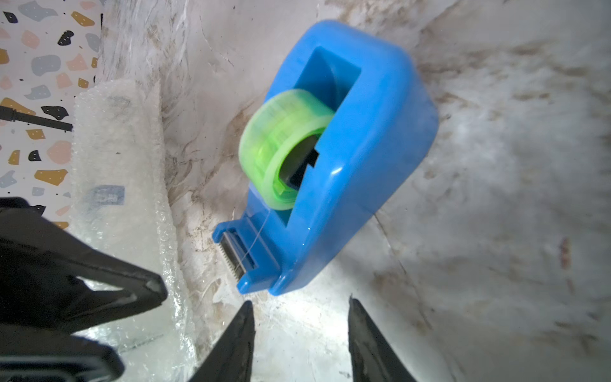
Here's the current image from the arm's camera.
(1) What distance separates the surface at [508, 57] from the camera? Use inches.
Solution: Roughly 3.3 in.
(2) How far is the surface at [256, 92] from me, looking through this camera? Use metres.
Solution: About 0.170 m from the camera.
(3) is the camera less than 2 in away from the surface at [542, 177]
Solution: no
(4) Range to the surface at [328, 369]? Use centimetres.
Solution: Maybe 11.8 cm.
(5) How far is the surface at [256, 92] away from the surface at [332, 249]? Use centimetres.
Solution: Roughly 12.8 cm.
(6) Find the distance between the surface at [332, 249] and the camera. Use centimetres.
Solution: I'd say 10.9 cm.
